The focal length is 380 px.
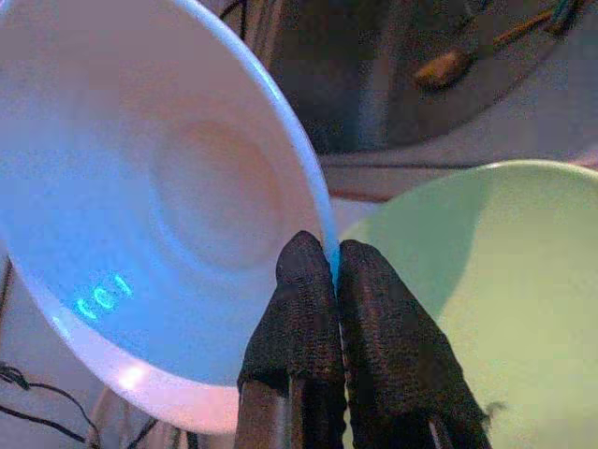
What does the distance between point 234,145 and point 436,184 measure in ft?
0.326

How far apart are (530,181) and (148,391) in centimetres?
18.0

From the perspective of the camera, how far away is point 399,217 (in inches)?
8.03

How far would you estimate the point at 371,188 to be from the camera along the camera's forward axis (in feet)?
0.804

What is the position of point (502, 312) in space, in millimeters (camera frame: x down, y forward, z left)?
(36, 154, -84)

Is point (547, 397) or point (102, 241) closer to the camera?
point (547, 397)

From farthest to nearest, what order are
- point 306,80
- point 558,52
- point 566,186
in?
point 306,80 > point 558,52 > point 566,186

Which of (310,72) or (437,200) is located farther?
(310,72)

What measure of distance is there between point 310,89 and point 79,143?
357 mm

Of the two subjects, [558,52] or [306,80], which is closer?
[558,52]

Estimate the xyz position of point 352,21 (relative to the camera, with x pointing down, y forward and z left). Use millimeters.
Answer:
(-265, 492, -70)

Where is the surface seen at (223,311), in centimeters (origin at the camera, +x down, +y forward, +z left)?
(3.8, 16.5, 3.3)

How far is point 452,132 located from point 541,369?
0.121m

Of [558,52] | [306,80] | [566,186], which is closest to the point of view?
[566,186]

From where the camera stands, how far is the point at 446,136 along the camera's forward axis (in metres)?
0.205

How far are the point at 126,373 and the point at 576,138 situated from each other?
21.5 centimetres

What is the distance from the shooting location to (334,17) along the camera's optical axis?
482 millimetres

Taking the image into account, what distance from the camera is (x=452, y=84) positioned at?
1.420 feet

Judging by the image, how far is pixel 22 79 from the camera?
0.138 meters

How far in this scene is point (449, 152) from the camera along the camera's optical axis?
199 millimetres

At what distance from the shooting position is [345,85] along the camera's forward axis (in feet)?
1.625

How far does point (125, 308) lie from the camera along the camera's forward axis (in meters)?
0.181
